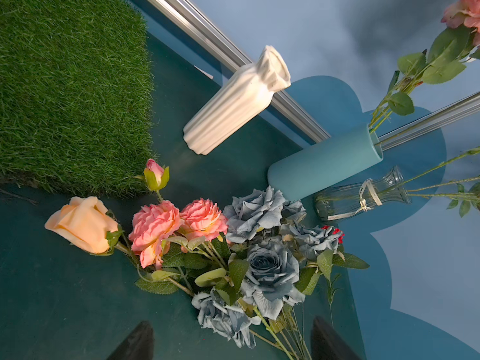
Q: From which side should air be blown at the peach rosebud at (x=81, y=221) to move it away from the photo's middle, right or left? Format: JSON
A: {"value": "right"}
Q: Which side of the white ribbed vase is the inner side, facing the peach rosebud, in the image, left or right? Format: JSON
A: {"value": "left"}
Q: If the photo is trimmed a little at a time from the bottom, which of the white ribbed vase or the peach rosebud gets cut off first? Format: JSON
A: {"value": "the peach rosebud"}
